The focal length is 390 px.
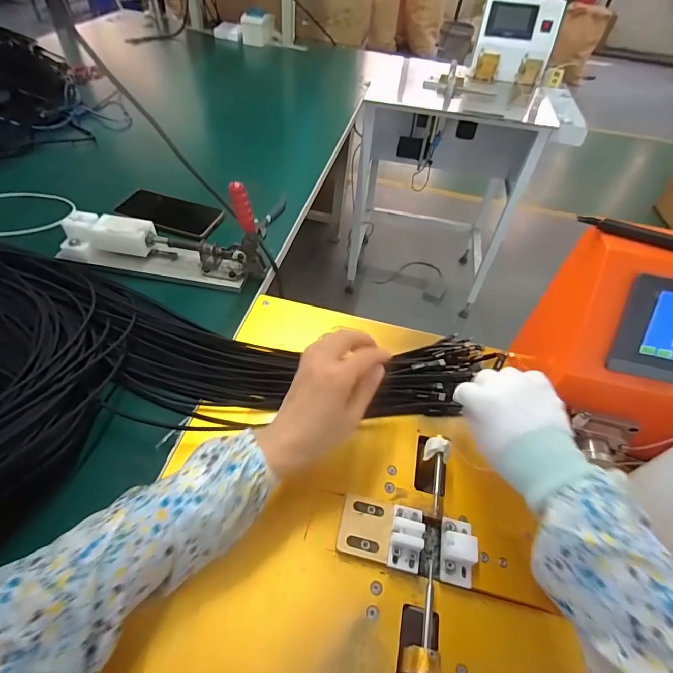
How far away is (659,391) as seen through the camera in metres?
0.379

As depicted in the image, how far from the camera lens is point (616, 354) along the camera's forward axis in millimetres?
337

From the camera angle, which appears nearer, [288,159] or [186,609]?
[186,609]

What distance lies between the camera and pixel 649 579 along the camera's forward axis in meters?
0.234

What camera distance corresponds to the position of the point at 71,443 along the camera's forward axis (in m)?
0.359

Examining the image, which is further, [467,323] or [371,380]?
[467,323]

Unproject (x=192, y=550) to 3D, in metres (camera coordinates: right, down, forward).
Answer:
(-0.103, 0.153, 0.278)

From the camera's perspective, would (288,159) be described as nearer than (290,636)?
No

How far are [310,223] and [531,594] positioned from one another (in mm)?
1682

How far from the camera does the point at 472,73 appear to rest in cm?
121.2

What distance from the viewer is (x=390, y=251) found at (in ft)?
6.029

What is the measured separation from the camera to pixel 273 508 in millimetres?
356

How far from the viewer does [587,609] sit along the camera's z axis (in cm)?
24.5

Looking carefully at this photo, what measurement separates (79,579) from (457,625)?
276 millimetres

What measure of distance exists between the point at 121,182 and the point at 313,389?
0.855 meters

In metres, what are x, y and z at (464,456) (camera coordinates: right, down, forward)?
(0.132, 0.124, 0.400)

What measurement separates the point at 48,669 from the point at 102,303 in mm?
360

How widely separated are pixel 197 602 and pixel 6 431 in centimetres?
20.7

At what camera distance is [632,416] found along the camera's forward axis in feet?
1.290

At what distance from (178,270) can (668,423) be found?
0.596 m

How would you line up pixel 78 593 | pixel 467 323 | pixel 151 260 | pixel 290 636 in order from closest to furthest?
pixel 78 593
pixel 290 636
pixel 151 260
pixel 467 323

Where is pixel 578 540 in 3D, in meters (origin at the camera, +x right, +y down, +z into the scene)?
(0.156, 0.131, 0.250)

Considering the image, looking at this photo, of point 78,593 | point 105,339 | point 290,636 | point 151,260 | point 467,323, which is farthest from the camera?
point 467,323
